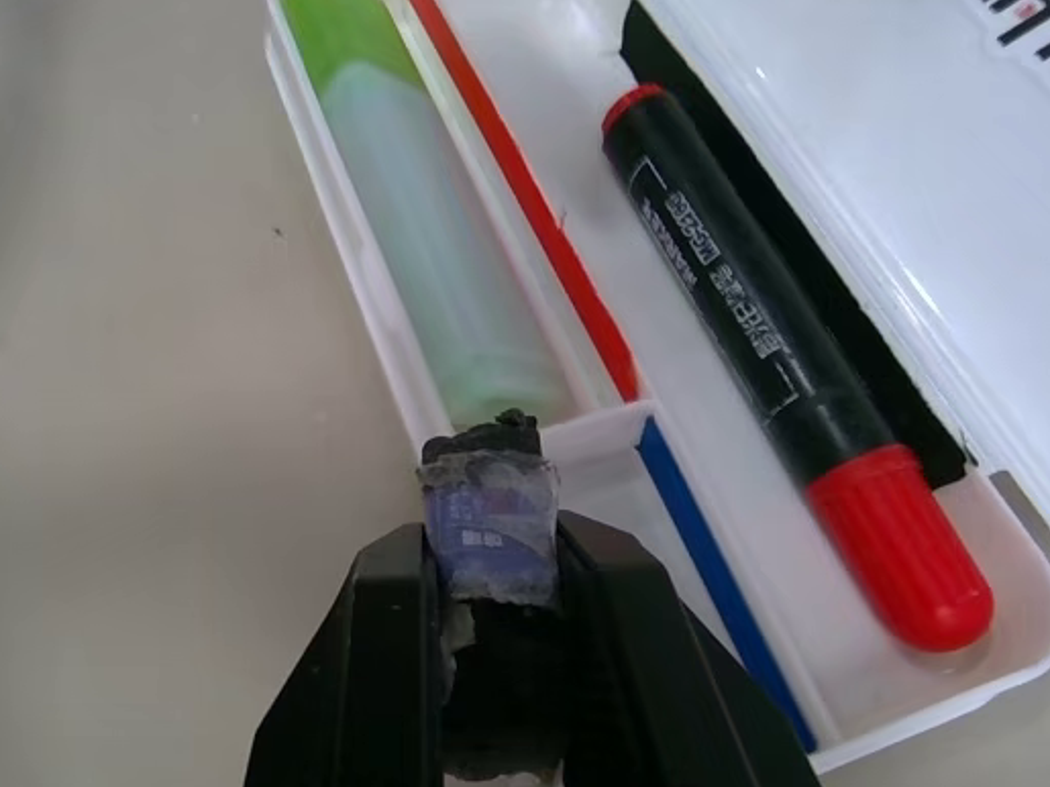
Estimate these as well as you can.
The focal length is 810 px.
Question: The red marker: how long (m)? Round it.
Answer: 0.12m

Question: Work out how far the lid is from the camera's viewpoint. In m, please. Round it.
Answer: 0.13m

